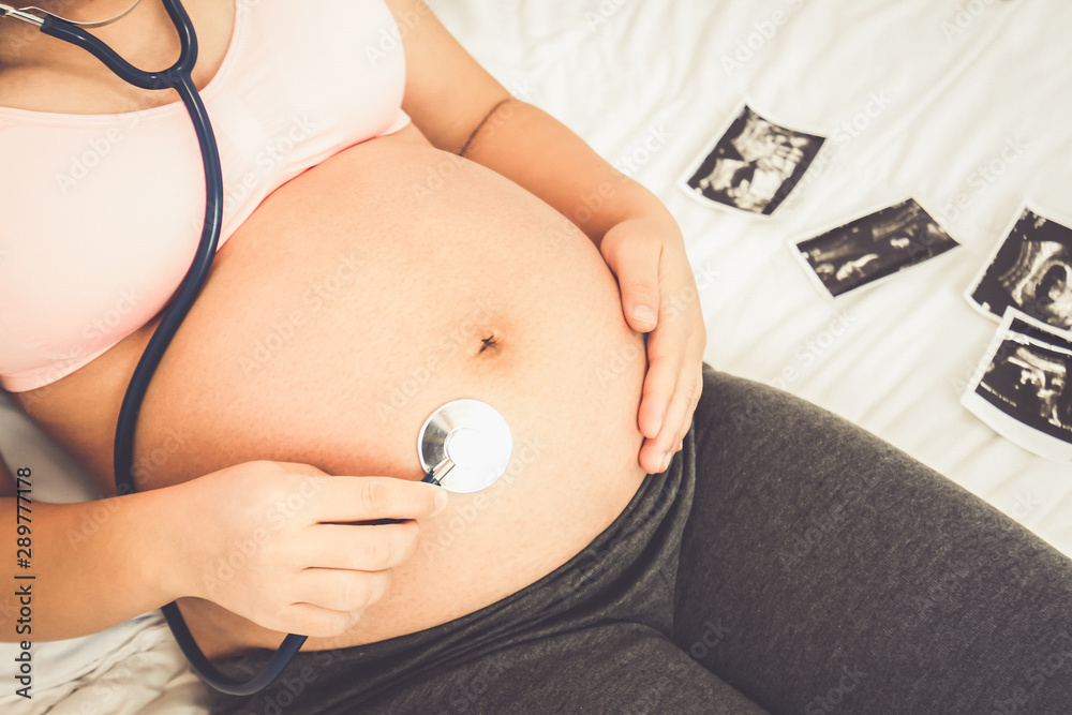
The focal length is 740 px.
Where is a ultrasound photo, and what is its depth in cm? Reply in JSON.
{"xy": [875, 248], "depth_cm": 53.1}
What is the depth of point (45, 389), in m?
0.330
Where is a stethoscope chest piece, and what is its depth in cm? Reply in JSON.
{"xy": [464, 446], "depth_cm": 31.4}
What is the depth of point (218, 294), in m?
0.337
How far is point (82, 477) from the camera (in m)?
0.370
